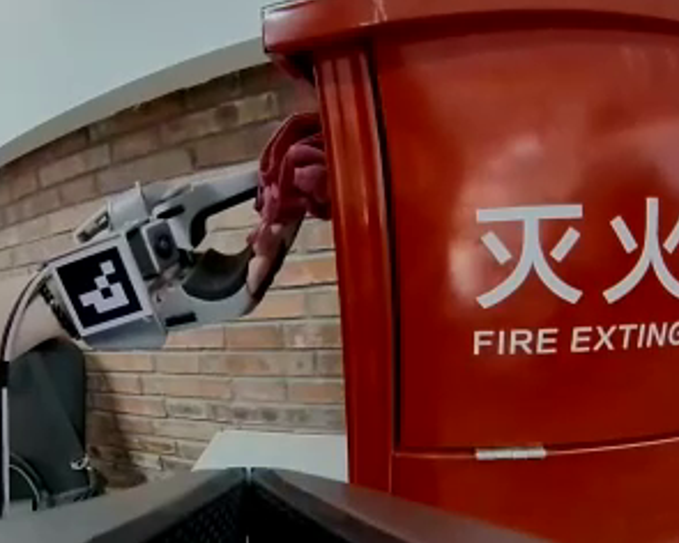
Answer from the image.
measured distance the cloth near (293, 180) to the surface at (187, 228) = 9 cm.
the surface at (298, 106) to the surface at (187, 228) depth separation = 31 cm.
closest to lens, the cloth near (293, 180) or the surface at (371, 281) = The surface at (371, 281).
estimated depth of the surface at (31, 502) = 48 cm.
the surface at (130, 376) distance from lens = 68 cm.
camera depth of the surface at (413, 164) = 15 cm.
